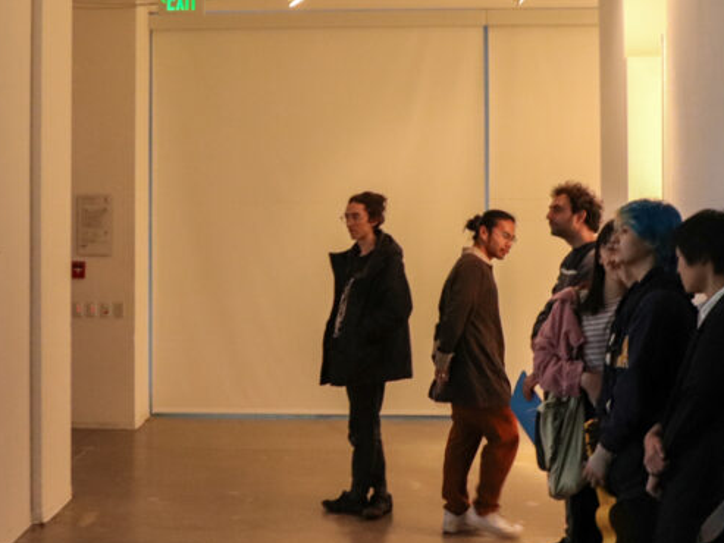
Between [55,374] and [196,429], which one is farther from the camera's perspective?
[196,429]

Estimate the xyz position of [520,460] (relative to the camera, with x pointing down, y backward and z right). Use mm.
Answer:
(1289, -8408, 1072)

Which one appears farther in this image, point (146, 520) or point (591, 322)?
point (146, 520)

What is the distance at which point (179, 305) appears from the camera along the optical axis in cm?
984

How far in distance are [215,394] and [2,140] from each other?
15.8 feet

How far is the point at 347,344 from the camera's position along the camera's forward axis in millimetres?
6301

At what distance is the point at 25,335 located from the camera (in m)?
5.75

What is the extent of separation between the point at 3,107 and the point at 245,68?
468cm

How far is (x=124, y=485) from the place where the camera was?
7.03m

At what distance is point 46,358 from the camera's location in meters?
5.92

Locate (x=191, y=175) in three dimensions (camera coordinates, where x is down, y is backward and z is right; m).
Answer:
(-0.79, -9.86, -1.40)

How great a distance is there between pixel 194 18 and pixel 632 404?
6.91 metres

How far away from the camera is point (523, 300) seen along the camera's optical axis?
32.9 ft

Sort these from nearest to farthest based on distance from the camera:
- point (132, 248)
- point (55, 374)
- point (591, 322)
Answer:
point (591, 322), point (55, 374), point (132, 248)

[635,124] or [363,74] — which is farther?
[363,74]

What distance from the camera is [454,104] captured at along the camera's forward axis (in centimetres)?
1001

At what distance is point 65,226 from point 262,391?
3808 millimetres

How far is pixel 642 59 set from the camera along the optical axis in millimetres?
6879

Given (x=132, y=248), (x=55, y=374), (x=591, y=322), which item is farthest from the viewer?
(x=132, y=248)

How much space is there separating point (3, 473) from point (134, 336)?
3599 mm

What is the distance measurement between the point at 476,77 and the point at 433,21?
0.57 metres

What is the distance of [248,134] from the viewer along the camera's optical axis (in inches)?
390

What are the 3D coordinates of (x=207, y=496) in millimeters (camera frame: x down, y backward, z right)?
(1284, -6813, -877)
